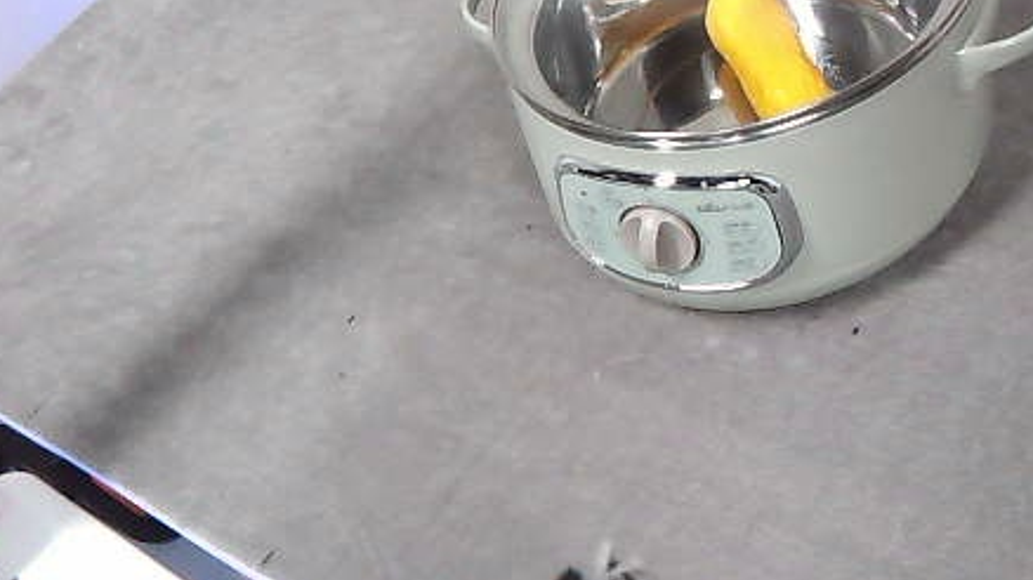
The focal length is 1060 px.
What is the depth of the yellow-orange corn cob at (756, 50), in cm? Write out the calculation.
True size ≈ 3.8 cm
Endpoints: (729, 65), (796, 30)
Size in the image = √((796 − 729)² + (65 − 30)²) = 76 px
Distance = focal length × true size ÷ size in the image = 1060 × 3.8 ÷ 76 = 53.0 cm
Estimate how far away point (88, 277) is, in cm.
71.4
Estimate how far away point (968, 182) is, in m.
0.571
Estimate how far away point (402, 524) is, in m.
0.544
